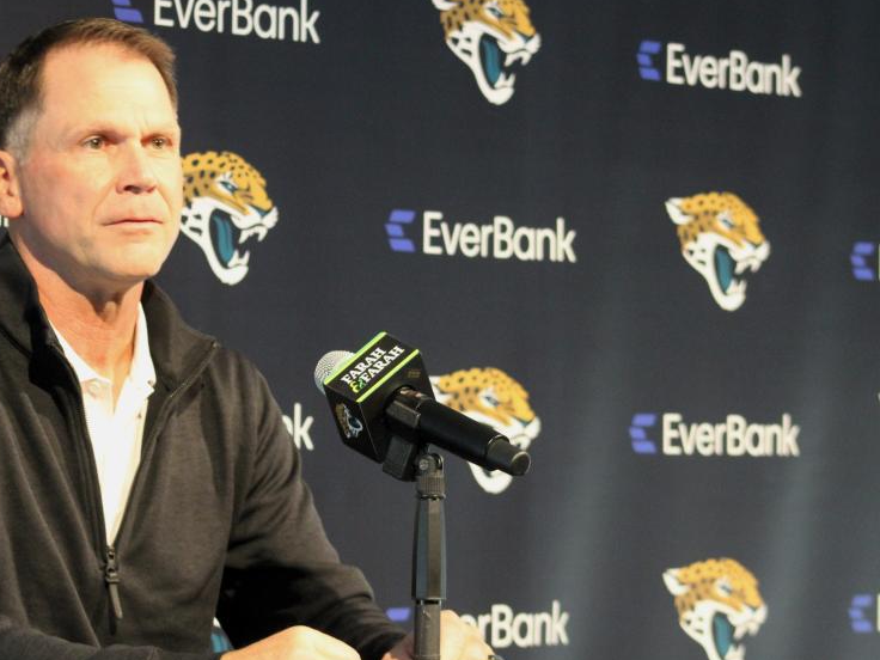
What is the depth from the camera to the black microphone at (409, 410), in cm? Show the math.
Edge pixels: (370, 339), (517, 477)
Actual size across the view ~ 20.7 cm
Size in the image = sqrt((517 - 370)**2 + (477 - 339)**2) = 202 px
Focal length ~ 4920 px
Depth = focal length * actual size / size in the image = 4920 * 20.7 / 202 = 504.2 cm
